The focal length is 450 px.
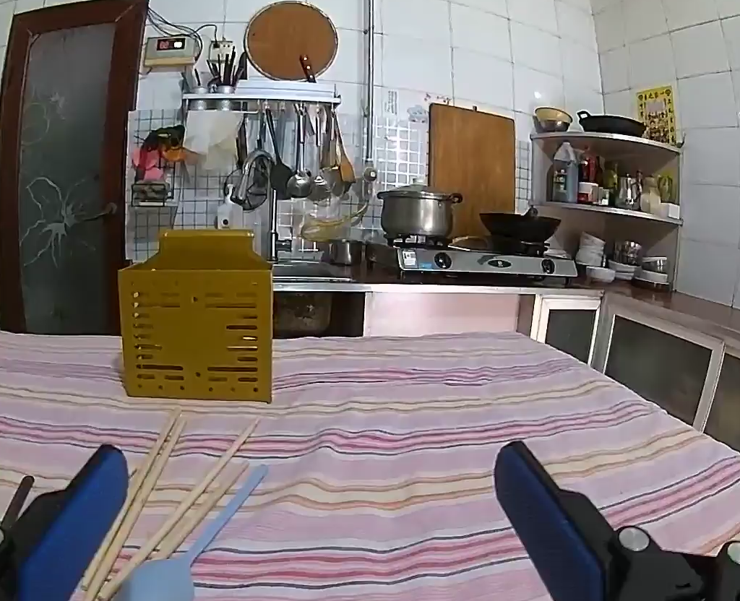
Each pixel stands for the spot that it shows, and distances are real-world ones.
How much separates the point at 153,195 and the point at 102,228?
31.2 centimetres

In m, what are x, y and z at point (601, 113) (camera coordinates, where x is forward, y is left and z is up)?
(2.045, -1.295, 1.013)

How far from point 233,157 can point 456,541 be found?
1.545 metres

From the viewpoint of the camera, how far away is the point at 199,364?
0.408 metres

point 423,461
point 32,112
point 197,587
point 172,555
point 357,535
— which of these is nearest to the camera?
point 197,587

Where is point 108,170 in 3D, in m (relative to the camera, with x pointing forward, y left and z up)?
(1.486, 1.016, 0.528)

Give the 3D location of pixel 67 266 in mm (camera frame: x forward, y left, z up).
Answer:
(1515, 1226, 149)

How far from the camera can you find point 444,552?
229 mm

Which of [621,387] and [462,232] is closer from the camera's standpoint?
[621,387]

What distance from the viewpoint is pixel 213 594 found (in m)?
0.178

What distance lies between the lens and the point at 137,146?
148.5 cm

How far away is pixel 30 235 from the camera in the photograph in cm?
144.3

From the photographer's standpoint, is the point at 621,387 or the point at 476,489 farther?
the point at 621,387

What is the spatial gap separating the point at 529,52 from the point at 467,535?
225.8cm

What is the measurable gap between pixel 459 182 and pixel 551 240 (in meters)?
0.506

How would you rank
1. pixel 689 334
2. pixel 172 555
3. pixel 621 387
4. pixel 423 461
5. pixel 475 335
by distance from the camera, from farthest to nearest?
1. pixel 689 334
2. pixel 475 335
3. pixel 621 387
4. pixel 423 461
5. pixel 172 555

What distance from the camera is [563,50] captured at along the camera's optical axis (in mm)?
1922

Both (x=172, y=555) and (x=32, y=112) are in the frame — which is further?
(x=32, y=112)

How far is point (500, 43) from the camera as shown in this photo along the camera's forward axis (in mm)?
1821

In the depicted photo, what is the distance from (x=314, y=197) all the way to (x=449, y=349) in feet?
3.876

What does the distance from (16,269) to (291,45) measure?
1.490 m

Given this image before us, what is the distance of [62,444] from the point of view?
283mm

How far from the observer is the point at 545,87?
1926mm
